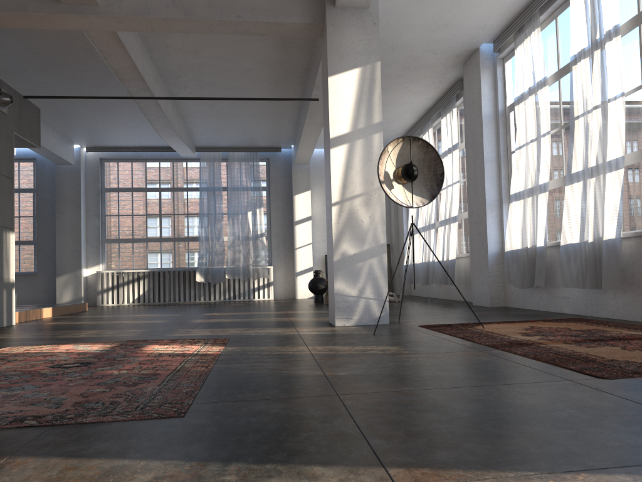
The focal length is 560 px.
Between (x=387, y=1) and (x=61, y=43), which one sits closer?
(x=387, y=1)

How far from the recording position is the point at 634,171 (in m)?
5.56

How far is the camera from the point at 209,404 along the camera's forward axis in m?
2.35

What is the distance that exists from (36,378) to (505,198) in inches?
271

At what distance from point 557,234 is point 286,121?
6997mm

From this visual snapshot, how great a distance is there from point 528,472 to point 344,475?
0.48 meters

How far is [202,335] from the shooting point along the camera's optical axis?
537cm

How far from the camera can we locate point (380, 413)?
6.90ft

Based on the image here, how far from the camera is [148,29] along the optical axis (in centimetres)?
623

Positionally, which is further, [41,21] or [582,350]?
[41,21]

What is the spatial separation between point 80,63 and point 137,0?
331cm

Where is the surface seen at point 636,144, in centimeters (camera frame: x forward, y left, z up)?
(552, -290, 108)

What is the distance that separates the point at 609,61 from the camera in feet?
18.6

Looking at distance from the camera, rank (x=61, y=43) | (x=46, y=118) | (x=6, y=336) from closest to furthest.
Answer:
(x=6, y=336)
(x=61, y=43)
(x=46, y=118)

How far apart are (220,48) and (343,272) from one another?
4390 millimetres

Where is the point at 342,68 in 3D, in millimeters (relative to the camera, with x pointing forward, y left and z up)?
(6047, 31, 2007)

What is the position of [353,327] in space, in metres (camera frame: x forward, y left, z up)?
(5.66, -0.09, -0.76)

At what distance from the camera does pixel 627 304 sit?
5.53 m

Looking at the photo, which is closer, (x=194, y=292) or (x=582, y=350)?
(x=582, y=350)

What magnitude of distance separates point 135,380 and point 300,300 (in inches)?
393

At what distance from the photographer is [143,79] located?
26.6 ft

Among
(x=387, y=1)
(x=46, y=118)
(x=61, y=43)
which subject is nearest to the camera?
(x=387, y=1)

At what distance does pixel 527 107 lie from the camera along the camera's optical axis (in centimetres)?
757
